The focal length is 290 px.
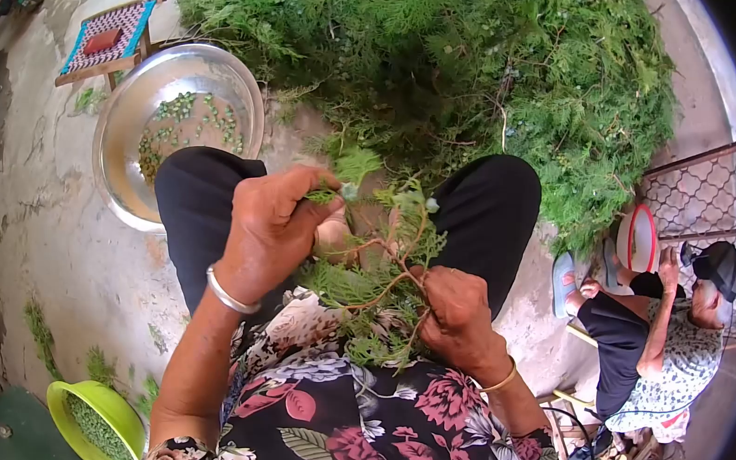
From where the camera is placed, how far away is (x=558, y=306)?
0.83 metres

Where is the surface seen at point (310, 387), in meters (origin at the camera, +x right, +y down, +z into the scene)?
(-0.044, 0.130, 0.209)

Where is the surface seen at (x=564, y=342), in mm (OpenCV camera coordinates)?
(816, 435, 896)

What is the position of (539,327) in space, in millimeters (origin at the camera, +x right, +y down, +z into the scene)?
(630, 340, 859)

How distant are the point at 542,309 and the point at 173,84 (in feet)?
4.48

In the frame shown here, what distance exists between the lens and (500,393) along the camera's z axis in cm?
25.6

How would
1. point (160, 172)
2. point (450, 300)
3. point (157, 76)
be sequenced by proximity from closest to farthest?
point (450, 300)
point (160, 172)
point (157, 76)

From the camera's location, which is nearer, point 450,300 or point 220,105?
point 450,300

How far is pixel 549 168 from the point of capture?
722 millimetres

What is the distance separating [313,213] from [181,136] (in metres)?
0.67

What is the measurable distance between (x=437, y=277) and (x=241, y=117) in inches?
26.04

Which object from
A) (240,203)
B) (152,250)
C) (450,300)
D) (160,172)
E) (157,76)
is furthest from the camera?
(152,250)

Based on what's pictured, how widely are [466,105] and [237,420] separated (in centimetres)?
76.3

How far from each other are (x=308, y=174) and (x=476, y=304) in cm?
17.5

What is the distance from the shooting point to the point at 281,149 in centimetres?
70.2

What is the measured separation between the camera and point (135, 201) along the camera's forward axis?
542 mm

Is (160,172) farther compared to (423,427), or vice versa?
(160,172)

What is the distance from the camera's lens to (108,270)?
1.980 ft

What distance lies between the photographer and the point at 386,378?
8.82 inches

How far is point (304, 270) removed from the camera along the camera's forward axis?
0.23 metres

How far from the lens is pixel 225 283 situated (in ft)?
0.66

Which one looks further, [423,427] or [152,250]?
[152,250]

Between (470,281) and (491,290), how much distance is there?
180 mm
